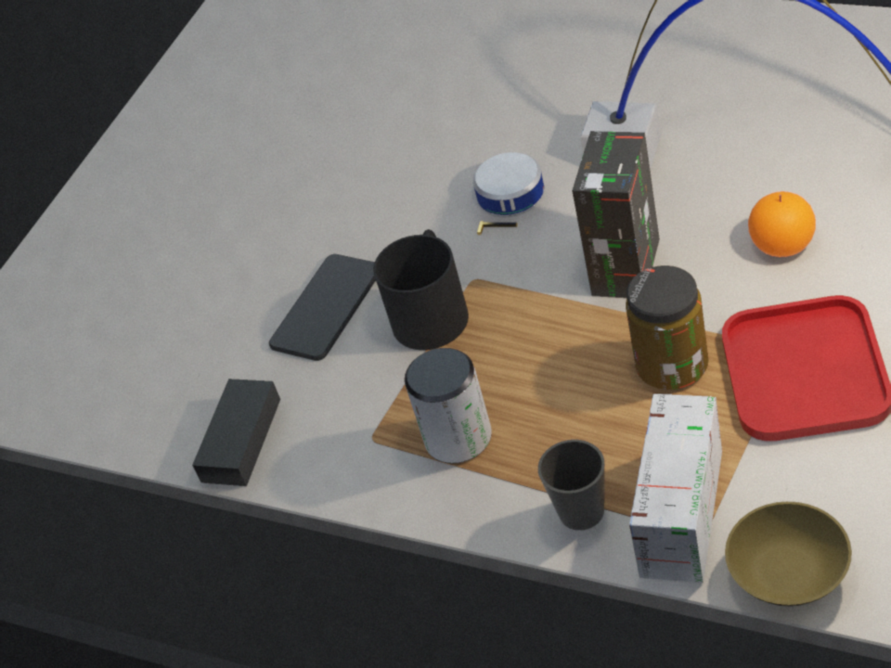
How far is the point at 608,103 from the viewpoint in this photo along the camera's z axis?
1.957 meters

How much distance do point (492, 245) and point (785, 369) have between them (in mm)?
406

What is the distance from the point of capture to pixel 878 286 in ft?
5.709

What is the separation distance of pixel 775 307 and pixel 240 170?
0.758m

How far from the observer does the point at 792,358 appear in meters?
1.689

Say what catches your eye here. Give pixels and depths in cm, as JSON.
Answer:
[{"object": "box", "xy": [677, 488], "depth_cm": 149.7}, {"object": "block", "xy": [237, 432], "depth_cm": 173.7}]

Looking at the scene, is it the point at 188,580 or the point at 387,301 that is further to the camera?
the point at 188,580

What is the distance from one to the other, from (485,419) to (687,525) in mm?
289

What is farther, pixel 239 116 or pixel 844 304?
pixel 239 116

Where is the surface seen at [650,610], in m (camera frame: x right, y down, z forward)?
(0.335, 0.453, 2.582)

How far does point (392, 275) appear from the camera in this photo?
1821mm

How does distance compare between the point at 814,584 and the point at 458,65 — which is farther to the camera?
the point at 458,65

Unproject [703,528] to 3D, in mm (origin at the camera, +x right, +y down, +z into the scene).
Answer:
(248, 186, 1515)

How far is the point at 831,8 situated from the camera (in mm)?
1722

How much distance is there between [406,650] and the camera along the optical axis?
262.3cm

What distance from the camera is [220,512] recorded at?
290.3 cm

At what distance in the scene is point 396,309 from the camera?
1769 mm

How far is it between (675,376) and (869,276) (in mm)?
264
